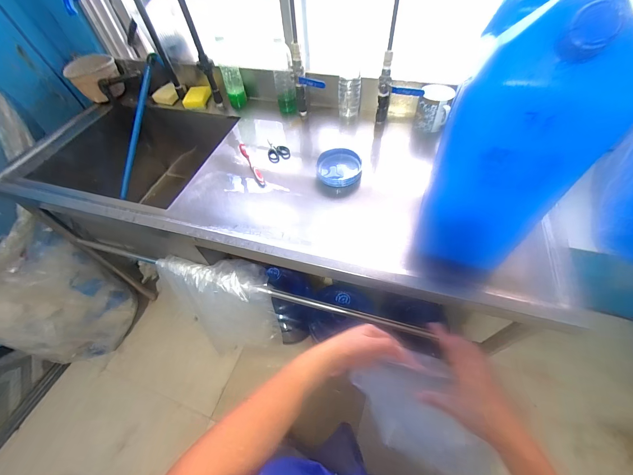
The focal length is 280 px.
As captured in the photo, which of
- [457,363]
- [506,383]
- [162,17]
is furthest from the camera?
[506,383]

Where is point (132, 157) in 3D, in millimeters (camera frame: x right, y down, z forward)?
(-699, -302, 1052)

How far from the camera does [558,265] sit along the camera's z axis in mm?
547

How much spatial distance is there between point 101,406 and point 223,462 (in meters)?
1.432

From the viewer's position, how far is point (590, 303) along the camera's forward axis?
1277 mm

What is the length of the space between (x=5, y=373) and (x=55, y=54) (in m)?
1.356

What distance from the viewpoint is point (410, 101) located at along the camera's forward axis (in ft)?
2.730

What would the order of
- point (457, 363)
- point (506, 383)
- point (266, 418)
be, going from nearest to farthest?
point (266, 418)
point (457, 363)
point (506, 383)

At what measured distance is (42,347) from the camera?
1.044 m

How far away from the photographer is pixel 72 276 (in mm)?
1046

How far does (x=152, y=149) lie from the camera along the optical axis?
1153 mm

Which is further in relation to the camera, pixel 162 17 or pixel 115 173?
pixel 115 173

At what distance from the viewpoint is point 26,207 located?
2.894 feet

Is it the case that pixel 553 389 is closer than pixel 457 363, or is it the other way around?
pixel 457 363

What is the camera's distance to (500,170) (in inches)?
13.90

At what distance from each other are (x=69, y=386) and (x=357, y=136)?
64.27 inches

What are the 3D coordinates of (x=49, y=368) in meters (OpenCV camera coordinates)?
(-1.202, 0.590, 1.246)

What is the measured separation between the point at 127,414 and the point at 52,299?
0.670 m

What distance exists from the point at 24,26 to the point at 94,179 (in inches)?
19.77

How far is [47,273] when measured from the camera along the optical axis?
0.976 metres

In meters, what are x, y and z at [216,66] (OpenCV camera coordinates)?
(-0.310, -0.529, 0.856)

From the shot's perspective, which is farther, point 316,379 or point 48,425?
point 48,425

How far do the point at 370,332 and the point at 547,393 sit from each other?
1.204 meters
